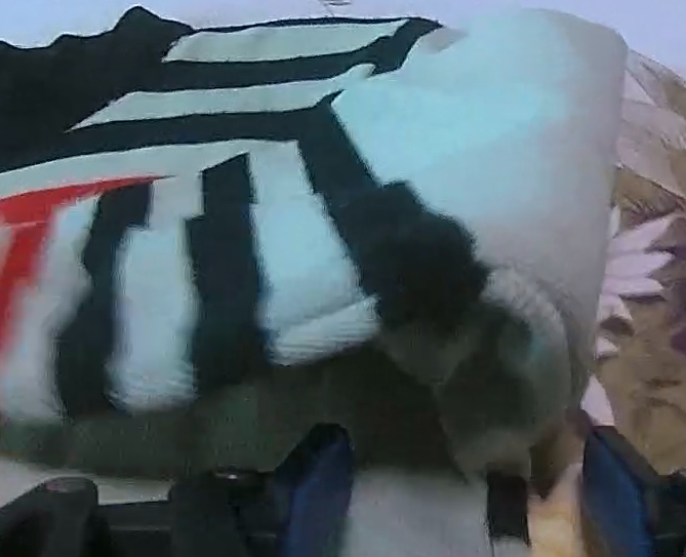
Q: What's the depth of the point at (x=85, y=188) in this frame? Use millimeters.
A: That's 269 mm.
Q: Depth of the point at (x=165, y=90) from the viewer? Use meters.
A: That's 0.31 m.
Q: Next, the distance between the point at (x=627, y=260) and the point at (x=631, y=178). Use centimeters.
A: 4 cm
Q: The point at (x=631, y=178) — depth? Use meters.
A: It's roughly 0.23 m from the lens.
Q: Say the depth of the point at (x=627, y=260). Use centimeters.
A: About 21 cm.
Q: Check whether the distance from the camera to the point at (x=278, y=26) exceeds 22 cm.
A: Yes
